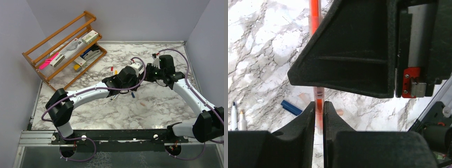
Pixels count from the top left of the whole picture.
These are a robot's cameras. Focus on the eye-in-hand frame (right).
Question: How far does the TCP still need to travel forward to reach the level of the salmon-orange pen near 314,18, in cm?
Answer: 3.4 centimeters

